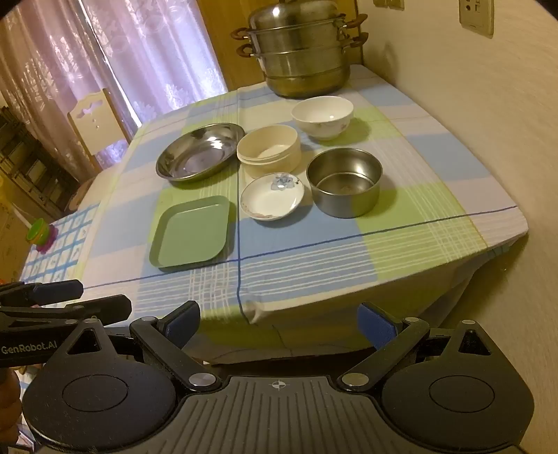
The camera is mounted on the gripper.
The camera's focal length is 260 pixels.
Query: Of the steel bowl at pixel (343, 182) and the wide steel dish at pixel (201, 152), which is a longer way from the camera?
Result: The wide steel dish.
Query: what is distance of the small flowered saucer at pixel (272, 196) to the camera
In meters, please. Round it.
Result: 0.43 meters.
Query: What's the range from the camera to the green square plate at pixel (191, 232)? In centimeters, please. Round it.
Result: 43 centimeters.
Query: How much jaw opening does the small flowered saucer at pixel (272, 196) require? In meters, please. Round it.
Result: 0.11 meters.
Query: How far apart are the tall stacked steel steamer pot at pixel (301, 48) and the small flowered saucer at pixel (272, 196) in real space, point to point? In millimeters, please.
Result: 420 millimeters.
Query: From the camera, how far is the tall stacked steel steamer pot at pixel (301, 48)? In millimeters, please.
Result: 519 millimeters.
